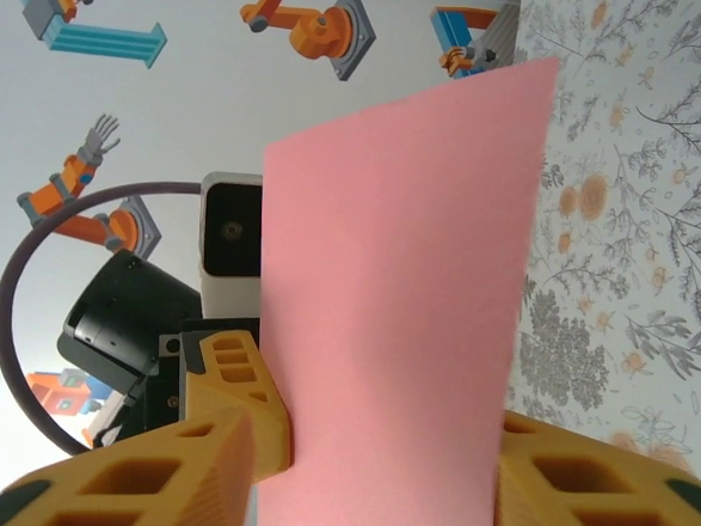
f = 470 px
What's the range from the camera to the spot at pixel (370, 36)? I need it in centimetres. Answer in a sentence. In this image, the depth of the spot at pixel (370, 36) is roughly 65.5 centimetres.
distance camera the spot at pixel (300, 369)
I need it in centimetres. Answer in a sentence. The camera depth at the spot at pixel (300, 369) is 13.1 centimetres.
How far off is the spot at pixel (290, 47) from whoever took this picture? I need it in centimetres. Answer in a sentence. The camera's distance to the spot at pixel (290, 47) comes out to 65.1 centimetres.
